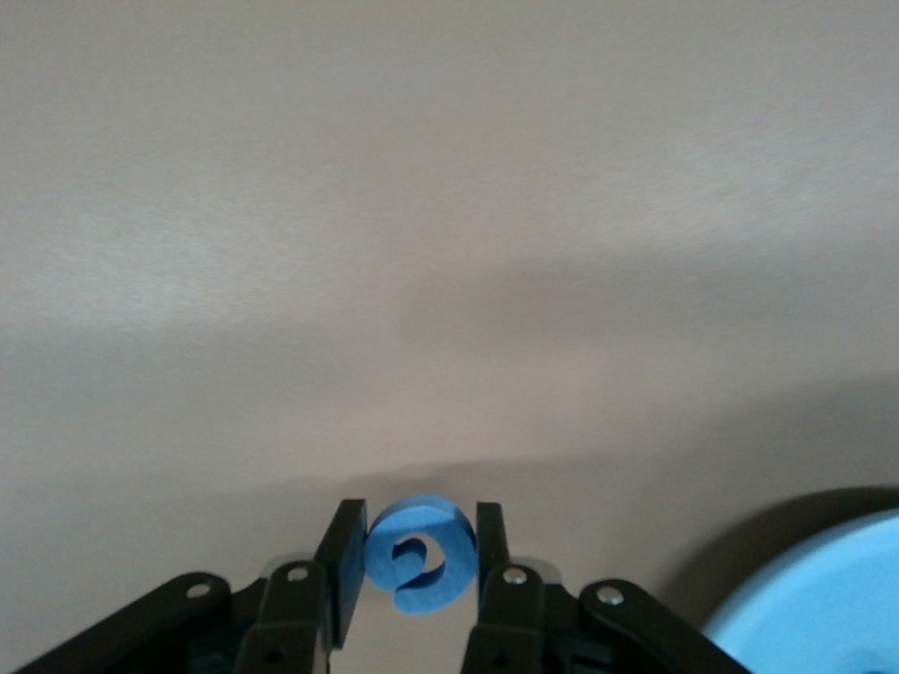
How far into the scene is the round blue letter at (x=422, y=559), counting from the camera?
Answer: 14.6 centimetres
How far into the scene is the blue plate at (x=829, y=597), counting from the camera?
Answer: 18.7 centimetres
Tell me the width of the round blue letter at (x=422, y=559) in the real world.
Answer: 3.1 centimetres
